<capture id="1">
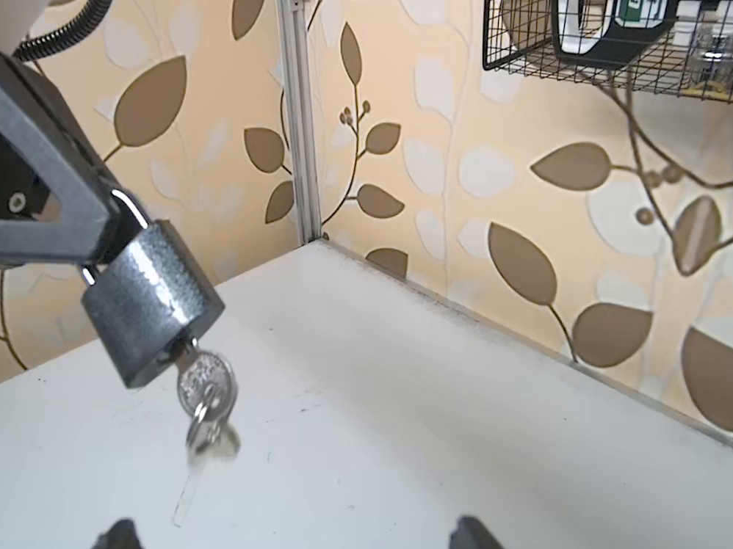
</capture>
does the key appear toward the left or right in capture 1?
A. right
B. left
B
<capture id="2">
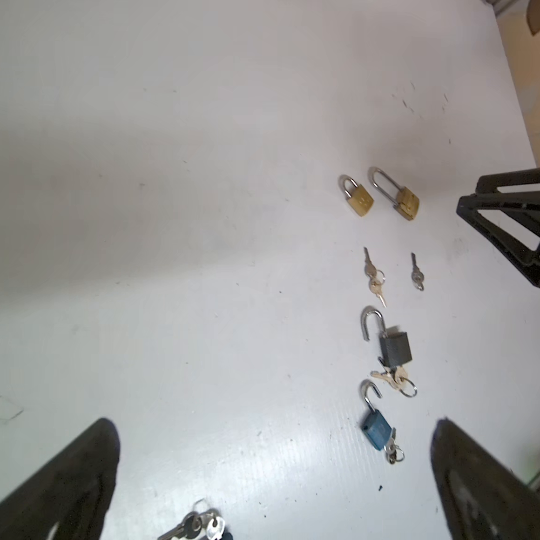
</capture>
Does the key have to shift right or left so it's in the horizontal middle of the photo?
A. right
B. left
B
